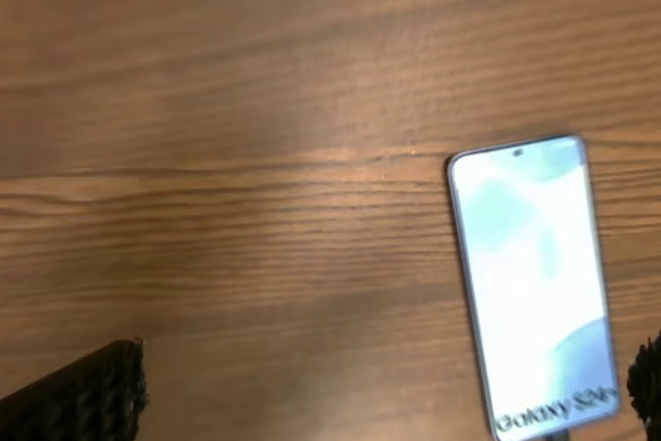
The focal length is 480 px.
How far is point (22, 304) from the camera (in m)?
0.215
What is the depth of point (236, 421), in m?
0.235
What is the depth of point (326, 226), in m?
0.238
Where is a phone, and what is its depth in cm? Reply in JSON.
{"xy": [520, 183], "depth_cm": 24.7}
